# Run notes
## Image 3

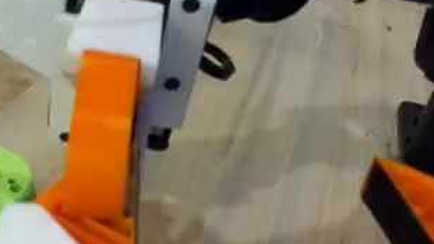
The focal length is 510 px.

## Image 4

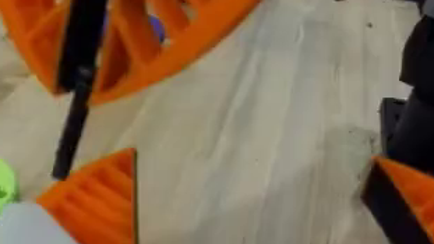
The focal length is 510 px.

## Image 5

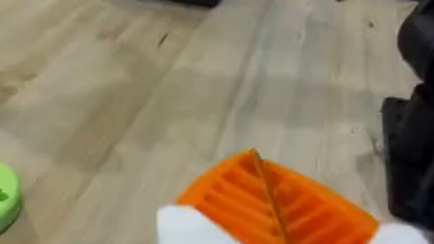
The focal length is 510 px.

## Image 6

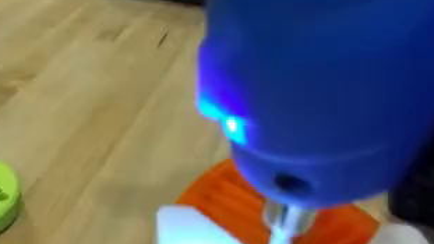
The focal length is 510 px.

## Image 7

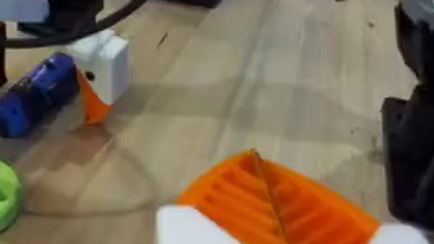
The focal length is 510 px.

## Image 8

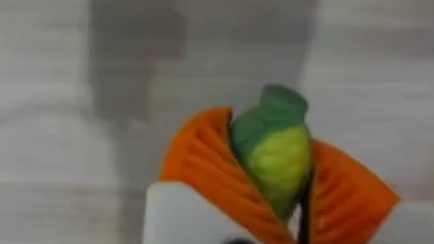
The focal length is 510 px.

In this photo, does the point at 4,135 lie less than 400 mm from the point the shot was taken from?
yes
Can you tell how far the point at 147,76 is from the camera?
Roughly 266 mm.
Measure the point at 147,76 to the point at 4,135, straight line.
About 84 mm, straight-line.
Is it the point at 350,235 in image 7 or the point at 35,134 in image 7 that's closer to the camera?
The point at 350,235 in image 7 is closer.
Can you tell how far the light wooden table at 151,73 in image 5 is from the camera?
It's roughly 608 mm from the lens.
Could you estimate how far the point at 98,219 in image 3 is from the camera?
144 mm, roughly.
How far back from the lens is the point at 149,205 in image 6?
Depth: 412 mm.
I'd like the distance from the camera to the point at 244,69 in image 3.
641 mm.
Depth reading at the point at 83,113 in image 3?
Approximately 148 mm.
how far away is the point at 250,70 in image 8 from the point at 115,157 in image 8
About 89 mm.
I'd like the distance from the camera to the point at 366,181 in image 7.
I'd say 484 mm.
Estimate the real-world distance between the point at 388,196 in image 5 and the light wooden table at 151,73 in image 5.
It comes to 293 mm.
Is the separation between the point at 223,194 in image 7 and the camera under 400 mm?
yes
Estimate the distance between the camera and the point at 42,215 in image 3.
Approximately 142 mm.
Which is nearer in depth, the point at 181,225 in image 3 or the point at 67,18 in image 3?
The point at 67,18 in image 3, by the look of it.
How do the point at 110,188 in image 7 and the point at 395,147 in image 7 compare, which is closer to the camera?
It's the point at 110,188 in image 7.
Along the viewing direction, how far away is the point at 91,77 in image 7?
Its depth is about 445 mm.
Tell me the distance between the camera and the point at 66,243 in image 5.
364 mm.
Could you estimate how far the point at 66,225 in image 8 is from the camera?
It's roughly 293 mm from the lens.
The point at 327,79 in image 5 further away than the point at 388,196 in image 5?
yes
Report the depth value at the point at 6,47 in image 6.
617 mm from the camera.
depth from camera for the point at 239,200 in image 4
It's 436 mm away.
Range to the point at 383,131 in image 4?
It's 552 mm away.
